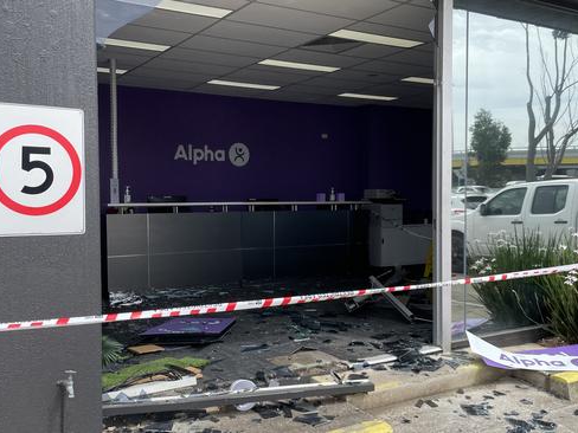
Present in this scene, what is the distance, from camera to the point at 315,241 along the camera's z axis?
10.6m

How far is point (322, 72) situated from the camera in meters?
9.63

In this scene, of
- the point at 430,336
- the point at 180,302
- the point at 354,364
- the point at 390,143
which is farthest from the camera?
the point at 390,143

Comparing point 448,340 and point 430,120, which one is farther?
point 430,120

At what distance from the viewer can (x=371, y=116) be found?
43.3 feet

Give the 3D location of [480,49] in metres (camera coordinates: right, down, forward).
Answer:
(1.72, -1.51, 5.24)

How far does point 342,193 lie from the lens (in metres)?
13.3

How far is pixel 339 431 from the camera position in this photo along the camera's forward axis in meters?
3.57

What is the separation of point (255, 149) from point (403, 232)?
422 centimetres

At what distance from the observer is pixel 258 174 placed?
12312mm

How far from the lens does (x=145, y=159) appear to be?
10941mm

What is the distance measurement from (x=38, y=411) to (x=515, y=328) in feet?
14.8

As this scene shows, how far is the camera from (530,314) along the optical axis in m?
5.65

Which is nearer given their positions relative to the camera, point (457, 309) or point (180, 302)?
point (457, 309)

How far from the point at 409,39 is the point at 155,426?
600 cm

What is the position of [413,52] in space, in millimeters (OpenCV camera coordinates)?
(1790, -2355, 8308)

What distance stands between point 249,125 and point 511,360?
833cm

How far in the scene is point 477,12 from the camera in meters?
5.20

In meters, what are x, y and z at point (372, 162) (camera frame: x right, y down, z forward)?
(1.93, -1.25, 13.34)

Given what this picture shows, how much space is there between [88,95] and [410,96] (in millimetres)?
10369

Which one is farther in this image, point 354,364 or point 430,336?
point 430,336

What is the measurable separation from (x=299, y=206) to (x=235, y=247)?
2.79 meters

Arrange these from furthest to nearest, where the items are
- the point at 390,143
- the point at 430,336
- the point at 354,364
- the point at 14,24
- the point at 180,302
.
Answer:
the point at 390,143
the point at 180,302
the point at 430,336
the point at 354,364
the point at 14,24
